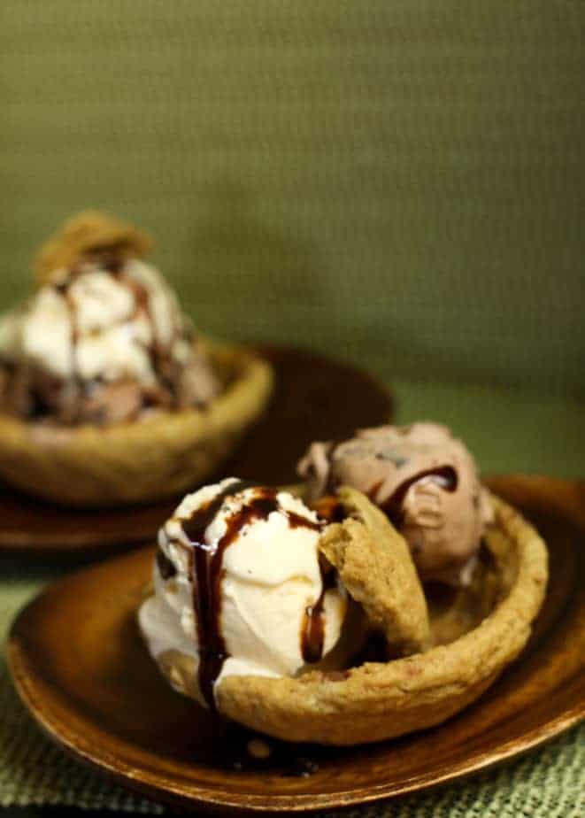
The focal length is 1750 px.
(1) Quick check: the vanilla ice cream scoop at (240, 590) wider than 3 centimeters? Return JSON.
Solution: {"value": true}
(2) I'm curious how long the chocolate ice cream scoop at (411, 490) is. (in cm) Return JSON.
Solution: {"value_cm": 5.9}
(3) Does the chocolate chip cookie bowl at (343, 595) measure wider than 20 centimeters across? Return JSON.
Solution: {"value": false}
